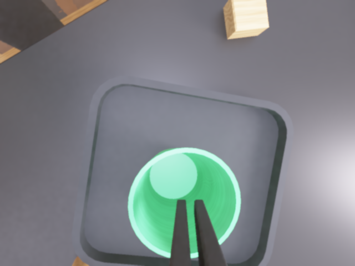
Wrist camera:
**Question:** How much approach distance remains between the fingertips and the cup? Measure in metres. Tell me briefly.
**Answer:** Roughly 0.069 m.

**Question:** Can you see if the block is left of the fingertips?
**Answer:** nope

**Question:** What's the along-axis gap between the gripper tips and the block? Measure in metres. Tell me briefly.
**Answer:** Something like 0.088 m.

